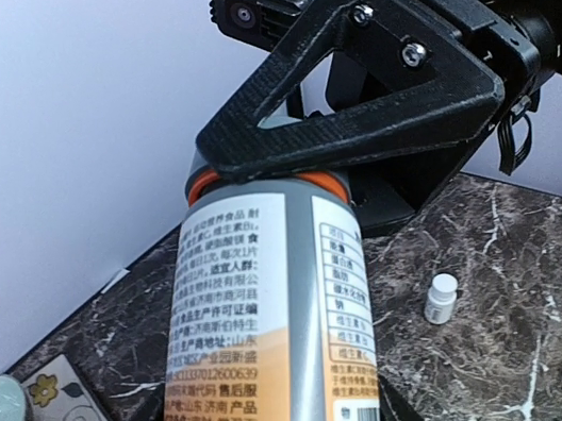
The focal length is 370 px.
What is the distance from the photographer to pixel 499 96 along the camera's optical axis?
0.081m

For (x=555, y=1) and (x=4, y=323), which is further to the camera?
(x=4, y=323)

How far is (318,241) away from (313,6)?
0.231 feet

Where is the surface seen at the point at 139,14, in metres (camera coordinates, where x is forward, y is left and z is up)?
(0.498, 0.224, 0.316)

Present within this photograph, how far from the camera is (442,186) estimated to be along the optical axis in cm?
13.5

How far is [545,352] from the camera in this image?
32.9cm

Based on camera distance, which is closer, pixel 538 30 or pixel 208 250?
pixel 208 250

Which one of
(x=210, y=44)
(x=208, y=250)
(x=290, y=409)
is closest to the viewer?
(x=290, y=409)

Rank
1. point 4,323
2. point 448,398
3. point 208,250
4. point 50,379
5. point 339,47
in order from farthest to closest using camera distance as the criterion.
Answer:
point 4,323
point 50,379
point 448,398
point 339,47
point 208,250

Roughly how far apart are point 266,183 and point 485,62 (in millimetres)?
82

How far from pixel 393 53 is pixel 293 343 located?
0.270 ft

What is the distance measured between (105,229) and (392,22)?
1.850 ft

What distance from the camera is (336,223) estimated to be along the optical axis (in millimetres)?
91

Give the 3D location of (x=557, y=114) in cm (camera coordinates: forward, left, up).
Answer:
(51.7, -50.4, 17.1)

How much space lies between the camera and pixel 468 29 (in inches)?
3.57

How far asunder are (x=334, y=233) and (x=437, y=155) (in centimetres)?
6.3

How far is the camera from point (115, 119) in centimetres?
52.0

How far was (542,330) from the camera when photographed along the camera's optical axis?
0.353m

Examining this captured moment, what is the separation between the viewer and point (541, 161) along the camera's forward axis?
58.4 cm

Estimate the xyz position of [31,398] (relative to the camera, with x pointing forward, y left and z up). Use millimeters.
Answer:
(361, 328, -253)

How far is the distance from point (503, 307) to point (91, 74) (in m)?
0.654

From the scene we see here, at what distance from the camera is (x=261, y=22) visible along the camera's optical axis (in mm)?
159

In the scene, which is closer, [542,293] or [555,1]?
[555,1]
